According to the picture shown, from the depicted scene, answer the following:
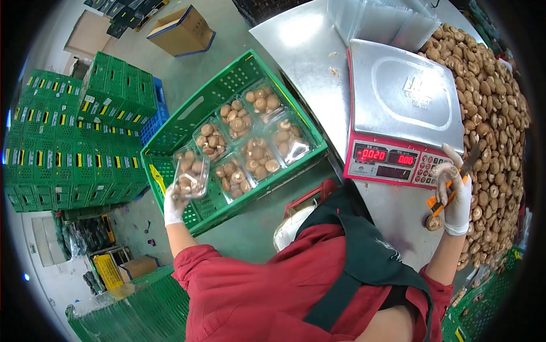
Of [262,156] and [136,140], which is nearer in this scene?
[262,156]

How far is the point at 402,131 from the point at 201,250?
0.47 meters

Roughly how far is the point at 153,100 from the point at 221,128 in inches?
58.71

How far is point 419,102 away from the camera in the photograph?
235mm

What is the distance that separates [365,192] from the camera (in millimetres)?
370

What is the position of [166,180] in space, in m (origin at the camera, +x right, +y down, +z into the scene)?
(-0.463, 0.057, 0.683)

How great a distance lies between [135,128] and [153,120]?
0.821 ft

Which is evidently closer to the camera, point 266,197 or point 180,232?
point 180,232

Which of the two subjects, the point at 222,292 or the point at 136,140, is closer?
the point at 222,292

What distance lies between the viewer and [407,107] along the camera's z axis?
24.4cm

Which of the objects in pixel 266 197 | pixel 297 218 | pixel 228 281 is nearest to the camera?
pixel 228 281

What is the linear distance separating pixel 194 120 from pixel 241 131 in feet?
0.70

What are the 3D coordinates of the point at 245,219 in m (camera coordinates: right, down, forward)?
(-0.195, 0.404, 1.318)

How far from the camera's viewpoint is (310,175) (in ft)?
4.03

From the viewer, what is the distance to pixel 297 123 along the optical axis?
60.9cm

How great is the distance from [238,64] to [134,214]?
2.42m

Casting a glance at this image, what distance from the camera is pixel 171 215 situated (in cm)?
44.7

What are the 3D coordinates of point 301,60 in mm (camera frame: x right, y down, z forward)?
(85, -295, 411)

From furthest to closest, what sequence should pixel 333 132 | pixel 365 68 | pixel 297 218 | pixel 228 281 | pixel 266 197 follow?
pixel 266 197, pixel 297 218, pixel 333 132, pixel 365 68, pixel 228 281

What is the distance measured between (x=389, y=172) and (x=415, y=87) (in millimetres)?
196

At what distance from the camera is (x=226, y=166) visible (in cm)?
64.2

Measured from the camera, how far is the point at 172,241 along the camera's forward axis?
0.39 metres

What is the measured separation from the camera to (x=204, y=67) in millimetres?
1512
